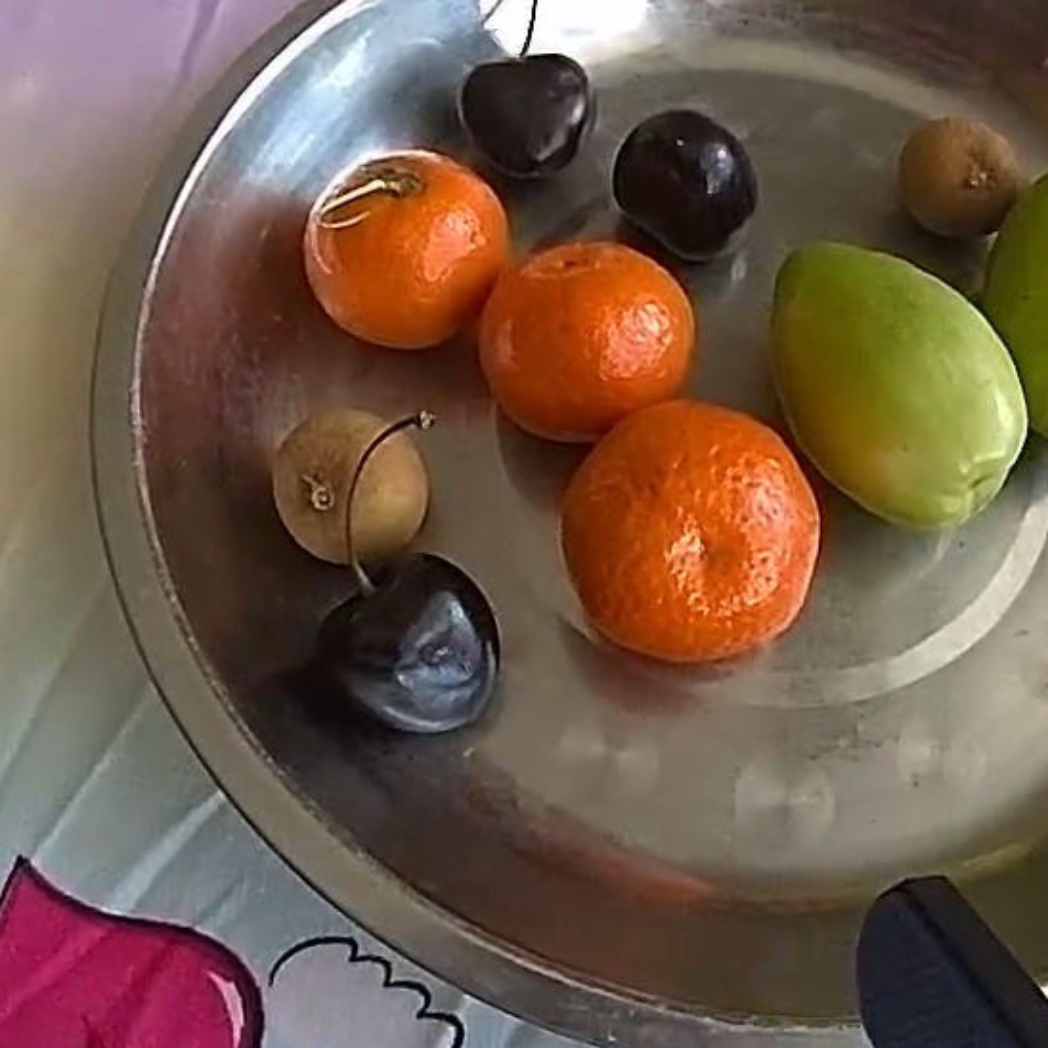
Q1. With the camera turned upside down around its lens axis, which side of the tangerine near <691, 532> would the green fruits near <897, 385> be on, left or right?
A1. left

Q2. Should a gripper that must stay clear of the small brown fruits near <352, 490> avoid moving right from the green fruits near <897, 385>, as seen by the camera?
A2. no

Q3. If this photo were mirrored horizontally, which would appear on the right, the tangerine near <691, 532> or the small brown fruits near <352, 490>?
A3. the small brown fruits

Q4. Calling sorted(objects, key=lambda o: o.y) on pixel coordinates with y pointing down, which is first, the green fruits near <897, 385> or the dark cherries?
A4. the green fruits

